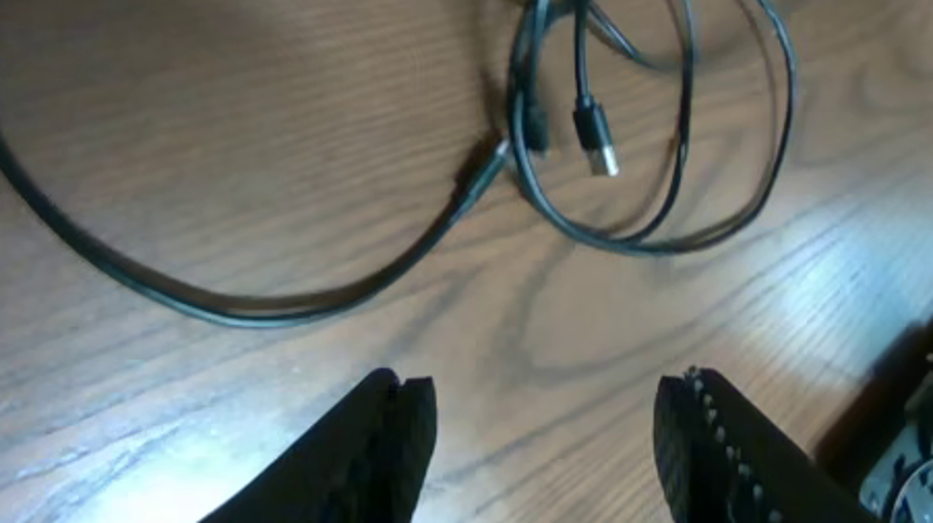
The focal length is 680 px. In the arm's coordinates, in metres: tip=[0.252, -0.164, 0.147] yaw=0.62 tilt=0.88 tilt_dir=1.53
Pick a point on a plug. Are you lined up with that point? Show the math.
Plug: at (590, 116)
Where the gripper would land, going straight down: (254, 344)
Gap right in the image ≈ 0.132 m
Gap up in the image ≈ 0.097 m
Image right, in the arm's axes = (cos(yaw), sin(yaw)) = (cos(0.62), sin(0.62)) = (0.814, 0.581)
Image up, in the arm's axes = (-sin(yaw), cos(yaw)) = (-0.581, 0.814)
Move = gap right * image right + gap up * image up = 0.132 * (0.814, 0.581) + 0.097 * (-0.581, 0.814) = (0.051, 0.156) m
Target = tip + move = (0.252, -0.164) + (0.051, 0.156) = (0.303, -0.008) m
Distance to move = sqrt(0.051^2 + 0.156^2) = 0.164 m
Lined up (within 0.02 m)? 0.164 >= 0.02, so no
